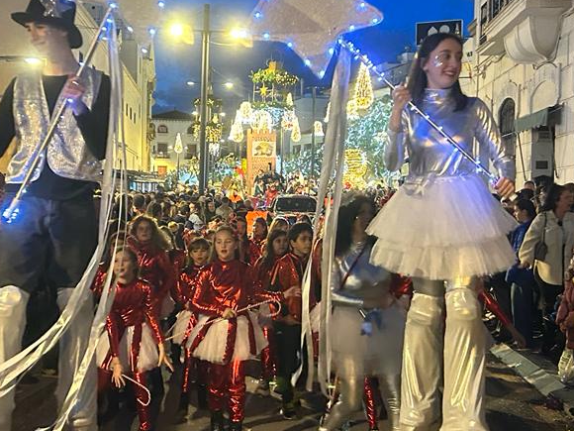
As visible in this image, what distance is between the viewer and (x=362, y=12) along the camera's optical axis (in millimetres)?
3760

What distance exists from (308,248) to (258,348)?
1333 mm

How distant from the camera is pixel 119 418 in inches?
242

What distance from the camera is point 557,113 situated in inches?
599

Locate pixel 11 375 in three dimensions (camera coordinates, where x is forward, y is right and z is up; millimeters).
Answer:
(3094, -1144, -661)

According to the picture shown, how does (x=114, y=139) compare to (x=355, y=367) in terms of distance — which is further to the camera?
(x=355, y=367)

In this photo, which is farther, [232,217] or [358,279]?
[232,217]

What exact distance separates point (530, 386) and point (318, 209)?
13.6 ft

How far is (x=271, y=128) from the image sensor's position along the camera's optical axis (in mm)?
24666

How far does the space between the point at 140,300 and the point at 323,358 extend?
6.80 ft

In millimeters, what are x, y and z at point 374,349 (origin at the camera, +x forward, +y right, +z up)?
(4775, 547, -837)

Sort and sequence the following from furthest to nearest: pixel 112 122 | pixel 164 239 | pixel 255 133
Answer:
pixel 255 133, pixel 164 239, pixel 112 122

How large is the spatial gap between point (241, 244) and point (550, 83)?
34.2ft

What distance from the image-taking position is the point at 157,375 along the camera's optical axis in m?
6.37

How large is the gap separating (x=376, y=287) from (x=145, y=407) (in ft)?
6.04

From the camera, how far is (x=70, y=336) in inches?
134

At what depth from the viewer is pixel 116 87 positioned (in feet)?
11.2

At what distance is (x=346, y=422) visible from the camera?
6.06 m

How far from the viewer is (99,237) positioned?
134 inches

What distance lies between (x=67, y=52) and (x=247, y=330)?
2735mm

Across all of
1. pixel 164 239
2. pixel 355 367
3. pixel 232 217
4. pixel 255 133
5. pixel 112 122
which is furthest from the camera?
pixel 255 133

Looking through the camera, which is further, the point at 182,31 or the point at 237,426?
the point at 182,31

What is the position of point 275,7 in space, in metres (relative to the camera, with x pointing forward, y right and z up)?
(3.73, -0.06, 1.03)
